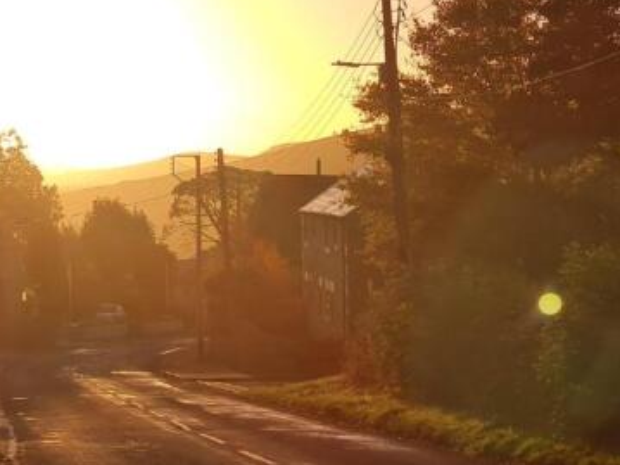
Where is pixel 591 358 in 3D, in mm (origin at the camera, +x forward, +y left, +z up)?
(23449, -4993, -2242)

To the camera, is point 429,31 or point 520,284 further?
point 429,31

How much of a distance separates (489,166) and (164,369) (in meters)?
28.2

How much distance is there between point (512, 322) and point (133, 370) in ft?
154

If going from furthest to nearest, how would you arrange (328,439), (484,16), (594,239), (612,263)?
(484,16) → (594,239) → (328,439) → (612,263)

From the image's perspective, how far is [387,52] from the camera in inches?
1449

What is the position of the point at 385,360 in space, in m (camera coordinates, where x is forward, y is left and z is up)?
(39.42, -2.28, -3.85)

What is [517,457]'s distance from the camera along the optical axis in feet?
76.4

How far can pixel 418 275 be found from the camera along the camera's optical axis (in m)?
36.7

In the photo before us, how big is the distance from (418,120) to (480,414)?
25404mm

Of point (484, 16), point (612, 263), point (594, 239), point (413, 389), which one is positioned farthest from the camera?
point (484, 16)

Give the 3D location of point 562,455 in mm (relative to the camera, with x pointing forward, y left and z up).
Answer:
(21824, -4170, -3693)

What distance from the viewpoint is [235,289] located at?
7635cm

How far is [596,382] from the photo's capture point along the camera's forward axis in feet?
76.2

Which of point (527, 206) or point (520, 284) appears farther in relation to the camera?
point (527, 206)

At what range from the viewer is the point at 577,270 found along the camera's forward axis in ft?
78.9

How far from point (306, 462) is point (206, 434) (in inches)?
318

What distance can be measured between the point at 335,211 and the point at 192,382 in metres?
19.5

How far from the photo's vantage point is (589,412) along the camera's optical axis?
75.8 feet

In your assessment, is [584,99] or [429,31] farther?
[429,31]

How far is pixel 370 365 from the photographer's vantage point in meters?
41.9

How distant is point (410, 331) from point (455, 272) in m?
2.59

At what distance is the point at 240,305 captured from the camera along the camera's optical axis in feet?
252
